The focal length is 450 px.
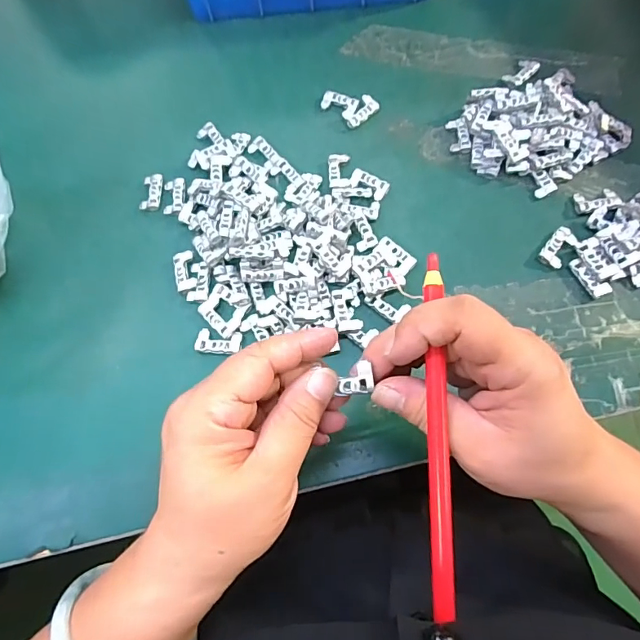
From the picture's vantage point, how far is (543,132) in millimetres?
338

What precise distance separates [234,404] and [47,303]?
0.724 ft

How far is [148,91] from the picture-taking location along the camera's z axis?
40.2 cm

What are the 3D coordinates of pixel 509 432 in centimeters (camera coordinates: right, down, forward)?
(8.0, 4.7, 19.1)

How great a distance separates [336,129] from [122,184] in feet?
0.586

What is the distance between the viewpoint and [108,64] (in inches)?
16.43

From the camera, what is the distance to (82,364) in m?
0.314

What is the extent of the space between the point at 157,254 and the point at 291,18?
0.259 m

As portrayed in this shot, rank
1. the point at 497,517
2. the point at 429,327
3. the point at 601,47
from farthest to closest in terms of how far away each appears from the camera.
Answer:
the point at 601,47 → the point at 497,517 → the point at 429,327

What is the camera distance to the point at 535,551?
0.309m

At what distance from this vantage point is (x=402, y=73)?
1.272 feet

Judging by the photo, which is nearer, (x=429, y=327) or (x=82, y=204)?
(x=429, y=327)

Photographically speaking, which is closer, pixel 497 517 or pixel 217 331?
pixel 217 331

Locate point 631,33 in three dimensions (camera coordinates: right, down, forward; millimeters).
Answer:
(264, -243, 385)

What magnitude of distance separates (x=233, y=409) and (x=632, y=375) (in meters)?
0.254

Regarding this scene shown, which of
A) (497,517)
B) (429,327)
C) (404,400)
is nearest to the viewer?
(429,327)

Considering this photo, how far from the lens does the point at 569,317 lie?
30.2 cm

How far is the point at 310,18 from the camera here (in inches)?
16.31

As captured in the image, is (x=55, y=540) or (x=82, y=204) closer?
(x=55, y=540)

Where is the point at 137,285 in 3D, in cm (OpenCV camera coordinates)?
(-13.2, -2.5, 33.0)

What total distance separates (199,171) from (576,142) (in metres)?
0.287

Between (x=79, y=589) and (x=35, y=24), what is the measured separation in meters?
0.495

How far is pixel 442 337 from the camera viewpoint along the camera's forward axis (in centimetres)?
18.2
